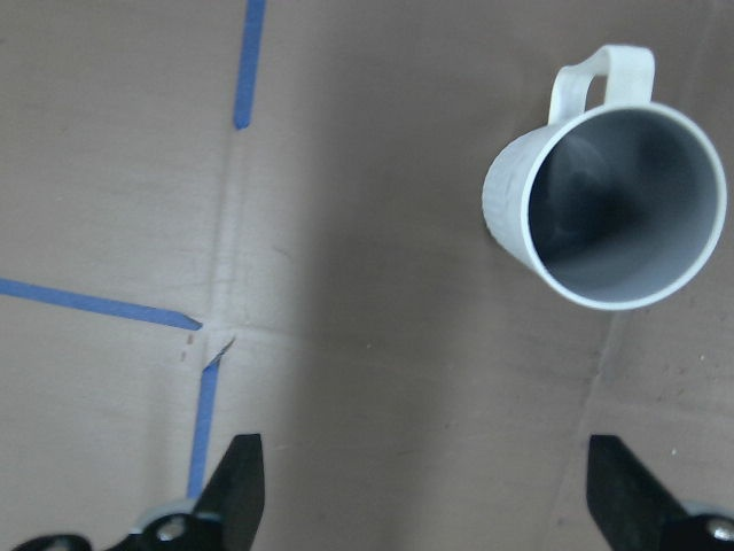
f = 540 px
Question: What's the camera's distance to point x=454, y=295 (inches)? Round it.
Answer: 13 in.

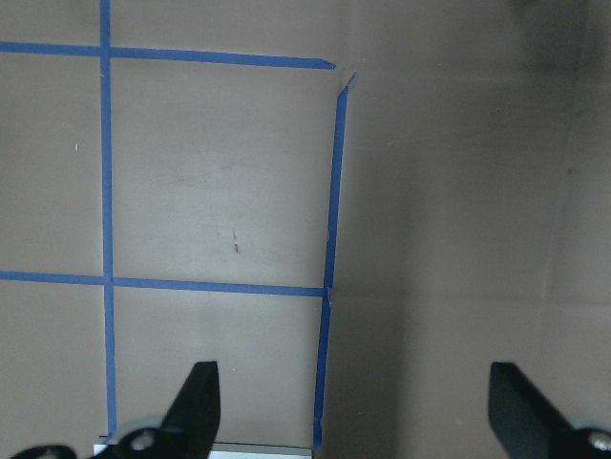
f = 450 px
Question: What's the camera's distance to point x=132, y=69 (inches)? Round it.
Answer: 17 in.

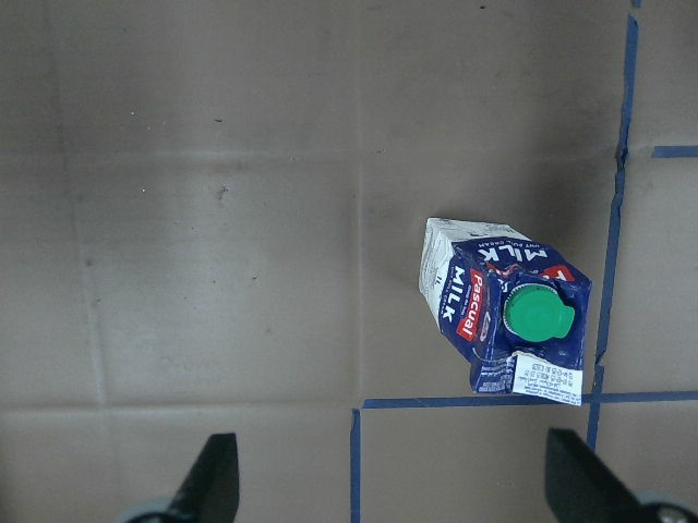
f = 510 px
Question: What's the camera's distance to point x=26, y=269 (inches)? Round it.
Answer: 18 in.

